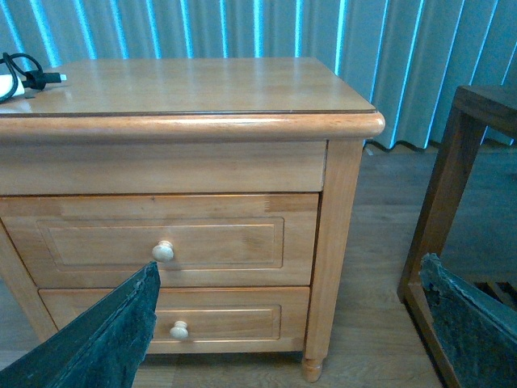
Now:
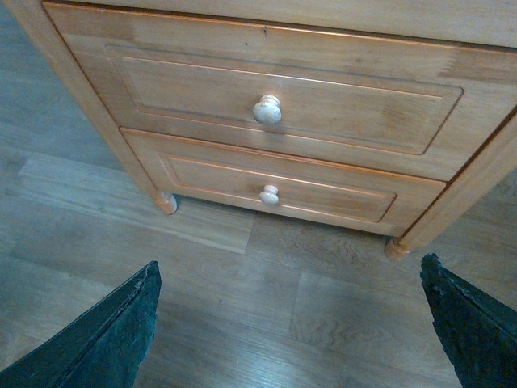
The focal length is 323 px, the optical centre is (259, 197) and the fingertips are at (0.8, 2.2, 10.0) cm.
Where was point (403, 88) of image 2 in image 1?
[248, 222]
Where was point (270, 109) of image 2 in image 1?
[164, 249]
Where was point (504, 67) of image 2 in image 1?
[297, 202]
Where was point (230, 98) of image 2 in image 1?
[135, 247]
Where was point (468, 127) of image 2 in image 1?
[299, 241]
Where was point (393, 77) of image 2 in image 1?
[240, 216]
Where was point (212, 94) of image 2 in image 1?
[121, 246]
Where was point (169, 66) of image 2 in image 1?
[87, 230]
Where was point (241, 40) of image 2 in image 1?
[138, 206]
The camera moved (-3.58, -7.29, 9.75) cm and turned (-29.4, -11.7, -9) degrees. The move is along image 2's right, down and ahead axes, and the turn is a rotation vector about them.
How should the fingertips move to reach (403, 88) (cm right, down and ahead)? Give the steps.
Match in image 1: (248, 222)
Lens distortion: small
Corrected for the turn = (248, 222) rotated by (29.4, 11.7, 9) degrees = (328, 49)
Parallax in x = 328 - 403 = -75 px
Pixels from centre = 328 - 259 = 69 px
Depth = (focal length * move right - pixels from centre * move ahead) / parallax = (323 * (-3.58) - 69 * 9.75) / (-75) = (-1156.34 - 672.75) / (-75) = -1829.09 / (-75) = 24.4 cm
Right of the camera ~ 11.0 cm
Down from the camera ~ -8.4 cm
Offset = (right, down, depth) - fingertips = (11.0, -8.4, 24.4) - (0.8, 2.2, 10.0) = (10.2, -10.6, 14.4) cm
Would closing now pinch that exact spot? no
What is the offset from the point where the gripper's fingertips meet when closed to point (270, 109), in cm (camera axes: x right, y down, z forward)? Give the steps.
Match in image 1: (164, 249)
Lens distortion: small
Corrected for the turn = (164, 249) rotated by (29.4, 11.7, 9) degrees = (237, 68)
Parallax in y = 68 - 109 = -41 px
Pixels from centre = 68 - 197 = -129 px
Depth = (focal length * move down - pixels from centre * move ahead) / parallax = (323 * (-7.29) - (-129) * 9.75) / (-41) = (-2354.67 - (-1257.75)) / (-41) = -1096.92 / (-41) = 26.8 cm
Right of the camera = (x - centre x) * depth / focal length = (270 - 259) * 26.8 / 323 = 0.9 cm
Down from the camera = (y - centre y) * depth / focal length = (109 - 197) * 26.8 / 323 = -7.3 cm
Offset = (right, down, depth) - fingertips = (0.9, -7.3, 26.8) - (0.8, 2.2, 10.0) = (0.1, -9.5, 16.8) cm
Would closing now pinch that exact spot? no
